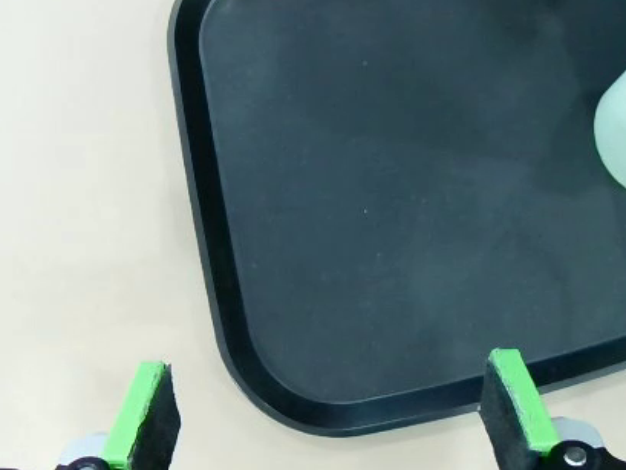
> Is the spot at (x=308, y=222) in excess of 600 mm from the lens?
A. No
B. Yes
A. No
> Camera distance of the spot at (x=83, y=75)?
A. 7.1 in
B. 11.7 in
B. 11.7 in
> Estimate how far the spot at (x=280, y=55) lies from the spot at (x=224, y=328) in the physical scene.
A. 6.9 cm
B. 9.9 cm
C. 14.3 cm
C. 14.3 cm
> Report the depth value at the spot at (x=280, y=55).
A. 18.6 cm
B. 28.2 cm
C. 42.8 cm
B. 28.2 cm
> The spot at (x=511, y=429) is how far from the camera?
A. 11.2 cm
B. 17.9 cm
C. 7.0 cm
A. 11.2 cm
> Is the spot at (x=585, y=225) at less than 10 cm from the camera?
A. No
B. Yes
A. No
